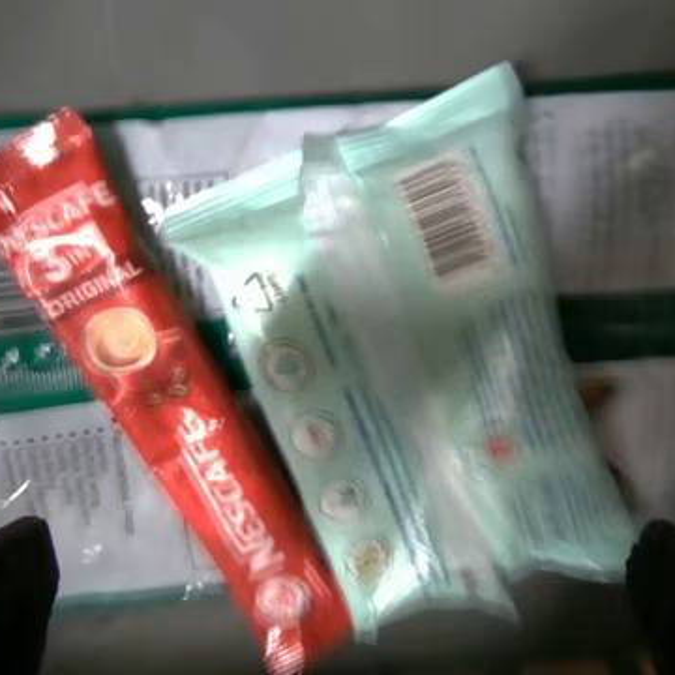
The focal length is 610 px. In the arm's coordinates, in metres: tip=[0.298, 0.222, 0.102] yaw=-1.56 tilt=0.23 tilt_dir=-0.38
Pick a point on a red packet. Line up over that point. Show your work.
Red packet: at (36, 195)
Where the gripper would land: (311, 410)
Offset right in the image ≈ -0.066 m
Offset up in the image ≈ 0.053 m
Image right, in the arm's axes = (cos(yaw), sin(yaw)) = (cos(-1.56), sin(-1.56)) = (0.011, -1.000)
Image up, in the arm's axes = (-sin(yaw), cos(yaw)) = (1.000, 0.011)
Move = offset right · image right + offset up · image up = -0.066 · (0.011, -1.000) + 0.053 · (1.000, 0.011) = (0.052, 0.067) m
Goal = tip + move = (0.298, 0.222) + (0.052, 0.067) = (0.350, 0.289) m
Distance to move = √(0.052² + 0.067²) = 0.085 m
Lined up before moving (within 0.02 m)? 0.085 ≥ 0.02, so no
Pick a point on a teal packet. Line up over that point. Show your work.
Teal packet: at (377, 383)
Where the gripper would land: (311, 410)
Offset right in the image ≈ 0.017 m
Offset up in the image ≈ 0.007 m
Image right, in the arm's axes = (cos(yaw), sin(yaw)) = (cos(-1.56), sin(-1.56)) = (0.011, -1.000)
Image up, in the arm's axes = (-sin(yaw), cos(yaw)) = (1.000, 0.011)
Move = offset right · image right + offset up · image up = 0.017 · (0.011, -1.000) + 0.007 · (1.000, 0.011) = (0.007, -0.017) m
Goal = tip + move = (0.298, 0.222) + (0.007, -0.017) = (0.305, 0.205) m
Distance to move = √(0.007² + (-0.017)²) = 0.018 m
Lined up before moving (within 0.02 m)? 0.018 < 0.02, so yes
